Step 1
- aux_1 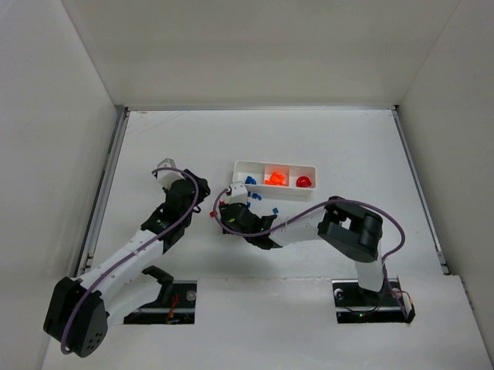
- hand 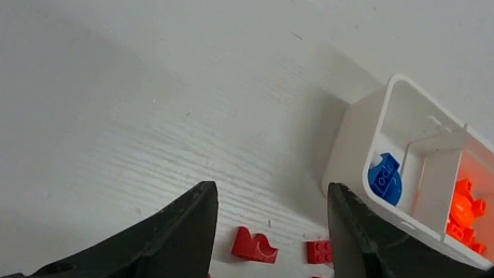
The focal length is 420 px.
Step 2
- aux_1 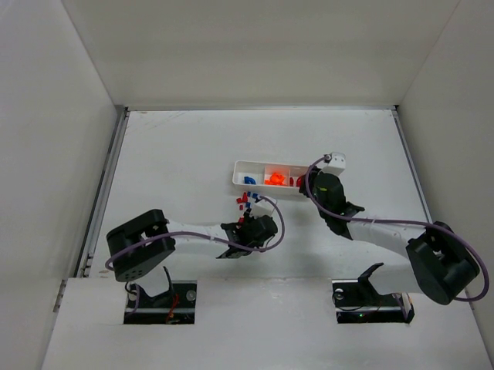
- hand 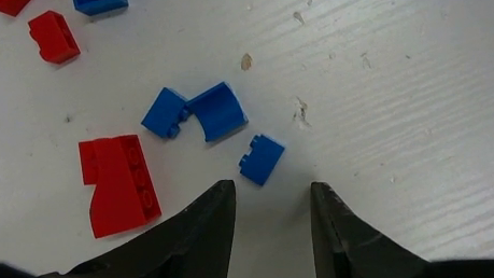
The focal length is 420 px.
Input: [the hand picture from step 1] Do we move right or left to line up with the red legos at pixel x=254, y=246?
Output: Pretty sure it's left.
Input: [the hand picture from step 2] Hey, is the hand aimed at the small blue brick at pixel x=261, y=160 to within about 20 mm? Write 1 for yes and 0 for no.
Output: 1
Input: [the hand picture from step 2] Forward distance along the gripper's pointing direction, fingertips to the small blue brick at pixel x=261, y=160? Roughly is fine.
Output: 8 mm more.
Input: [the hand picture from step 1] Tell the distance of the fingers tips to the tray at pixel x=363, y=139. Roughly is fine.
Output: About 153 mm straight-line.
